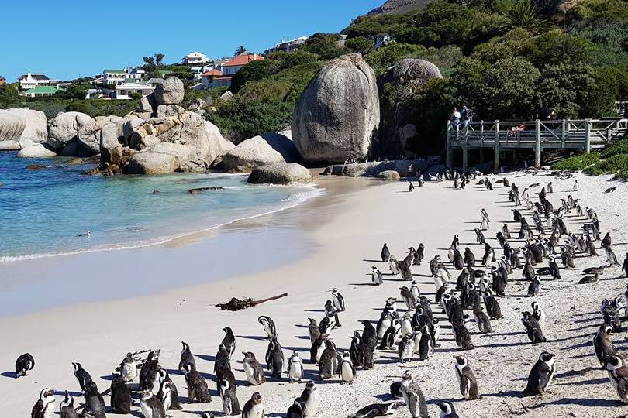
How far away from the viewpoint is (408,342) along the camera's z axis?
352 inches

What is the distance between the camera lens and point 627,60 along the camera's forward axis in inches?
1411

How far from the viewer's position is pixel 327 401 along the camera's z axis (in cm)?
787

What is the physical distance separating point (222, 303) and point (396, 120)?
88.6 feet

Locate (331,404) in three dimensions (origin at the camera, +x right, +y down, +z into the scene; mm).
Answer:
(193, 2170, 7793)

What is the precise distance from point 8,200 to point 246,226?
15445mm

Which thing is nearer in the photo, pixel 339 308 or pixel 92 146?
pixel 339 308

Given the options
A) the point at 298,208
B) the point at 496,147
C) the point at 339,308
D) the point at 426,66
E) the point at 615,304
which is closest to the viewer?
the point at 615,304

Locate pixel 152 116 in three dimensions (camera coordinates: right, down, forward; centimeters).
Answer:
(-1059, -607, 4606)

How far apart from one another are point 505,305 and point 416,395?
4404 mm

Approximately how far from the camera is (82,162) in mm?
50094

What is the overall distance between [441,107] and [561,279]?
910 inches

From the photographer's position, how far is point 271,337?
9.59 metres

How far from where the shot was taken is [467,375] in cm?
731

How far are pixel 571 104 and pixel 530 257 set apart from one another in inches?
710

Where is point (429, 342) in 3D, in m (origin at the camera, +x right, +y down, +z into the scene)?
(1.49, 1.73, 9.08)

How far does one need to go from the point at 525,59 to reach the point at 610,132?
277 inches

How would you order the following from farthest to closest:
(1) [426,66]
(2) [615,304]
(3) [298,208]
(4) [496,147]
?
1. (1) [426,66]
2. (4) [496,147]
3. (3) [298,208]
4. (2) [615,304]

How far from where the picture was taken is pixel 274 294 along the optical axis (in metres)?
12.7

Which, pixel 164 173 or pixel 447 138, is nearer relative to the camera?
pixel 447 138

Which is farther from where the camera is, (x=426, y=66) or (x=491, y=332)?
(x=426, y=66)

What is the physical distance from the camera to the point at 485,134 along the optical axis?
2912 centimetres

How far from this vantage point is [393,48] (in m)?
65.8
